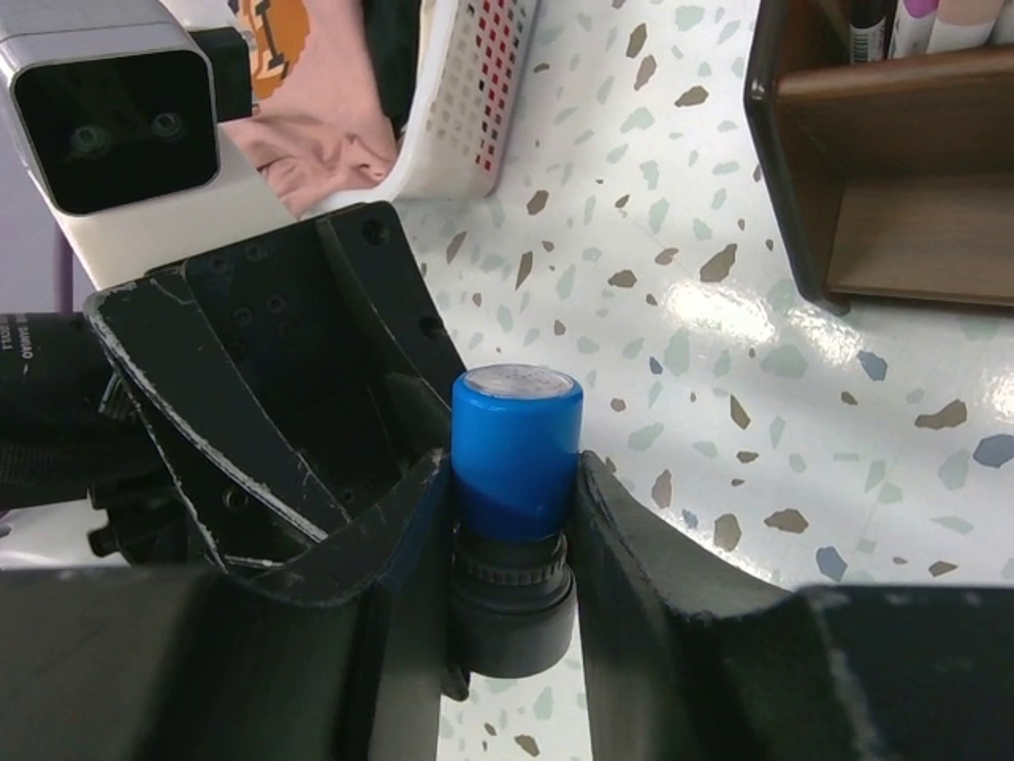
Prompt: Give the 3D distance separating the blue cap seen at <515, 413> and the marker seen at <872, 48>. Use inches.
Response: Approximately 7.0 inches.

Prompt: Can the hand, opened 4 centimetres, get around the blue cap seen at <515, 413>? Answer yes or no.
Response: Yes.

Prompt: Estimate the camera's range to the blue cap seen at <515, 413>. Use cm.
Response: Approximately 11.8 centimetres.

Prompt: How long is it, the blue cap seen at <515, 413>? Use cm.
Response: Approximately 3.8 centimetres.

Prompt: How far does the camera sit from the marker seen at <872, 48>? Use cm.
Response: Approximately 19.7 centimetres.

